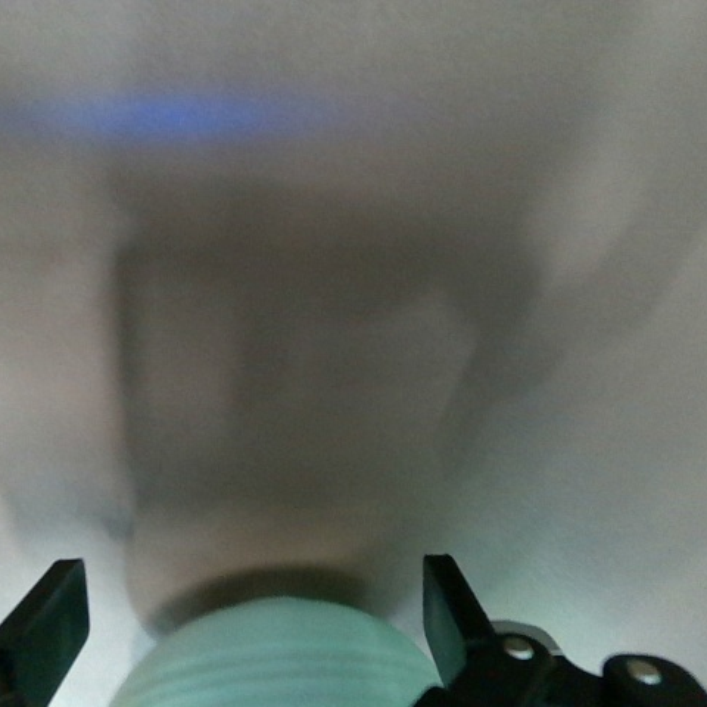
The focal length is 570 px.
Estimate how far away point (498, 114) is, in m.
0.100
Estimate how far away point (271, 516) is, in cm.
16.4
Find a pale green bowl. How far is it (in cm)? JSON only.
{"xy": [283, 651], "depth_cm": 14.6}
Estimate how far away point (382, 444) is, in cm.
14.9
